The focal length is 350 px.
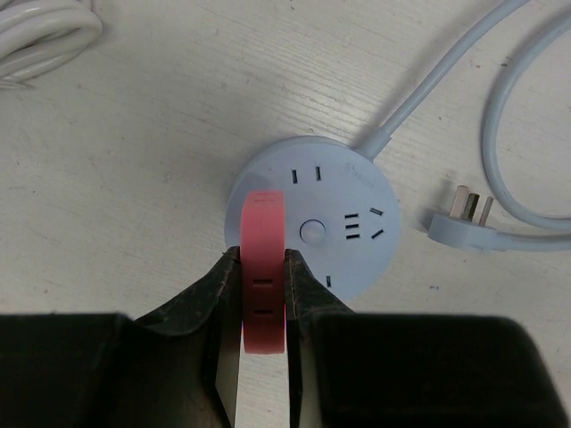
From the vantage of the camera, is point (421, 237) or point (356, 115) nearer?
point (356, 115)

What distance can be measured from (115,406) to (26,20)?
191mm

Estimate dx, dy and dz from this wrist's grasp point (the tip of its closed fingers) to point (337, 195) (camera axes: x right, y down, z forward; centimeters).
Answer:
(3.8, -2.9, 4.3)

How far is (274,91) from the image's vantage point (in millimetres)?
202

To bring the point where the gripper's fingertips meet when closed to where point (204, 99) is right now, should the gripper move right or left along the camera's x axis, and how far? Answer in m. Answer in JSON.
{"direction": "left", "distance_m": 0.038}

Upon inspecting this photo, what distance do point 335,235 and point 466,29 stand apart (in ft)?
0.454

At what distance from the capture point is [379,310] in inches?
9.91

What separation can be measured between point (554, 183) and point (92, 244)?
12.02 inches

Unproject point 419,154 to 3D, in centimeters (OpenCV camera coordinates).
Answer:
(8.8, -3.9, 21.7)

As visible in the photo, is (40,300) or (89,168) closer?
(89,168)

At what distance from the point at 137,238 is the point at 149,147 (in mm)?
60

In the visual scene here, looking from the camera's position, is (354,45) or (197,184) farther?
(197,184)

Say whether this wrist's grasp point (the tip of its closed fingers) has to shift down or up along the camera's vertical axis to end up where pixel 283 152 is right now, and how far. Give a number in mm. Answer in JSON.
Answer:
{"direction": "up", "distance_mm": 51}

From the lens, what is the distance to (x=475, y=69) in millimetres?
203

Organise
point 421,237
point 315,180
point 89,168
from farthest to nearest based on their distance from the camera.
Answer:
point 421,237, point 89,168, point 315,180

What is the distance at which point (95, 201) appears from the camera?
0.716ft

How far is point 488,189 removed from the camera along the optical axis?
0.226m

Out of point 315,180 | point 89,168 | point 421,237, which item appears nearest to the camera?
point 315,180

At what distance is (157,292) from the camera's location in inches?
9.44

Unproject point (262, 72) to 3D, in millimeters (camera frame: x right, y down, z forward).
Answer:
(-9, -83, 199)

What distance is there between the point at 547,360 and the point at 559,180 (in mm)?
146

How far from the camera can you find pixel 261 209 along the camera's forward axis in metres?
0.131

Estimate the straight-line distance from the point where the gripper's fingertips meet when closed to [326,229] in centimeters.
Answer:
5.9

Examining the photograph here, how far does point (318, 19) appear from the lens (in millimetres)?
191

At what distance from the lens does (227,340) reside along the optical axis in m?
0.067

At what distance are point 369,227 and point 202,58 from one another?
13.4 cm

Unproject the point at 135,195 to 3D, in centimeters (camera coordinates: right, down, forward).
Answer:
(-9.0, -1.4, 21.8)
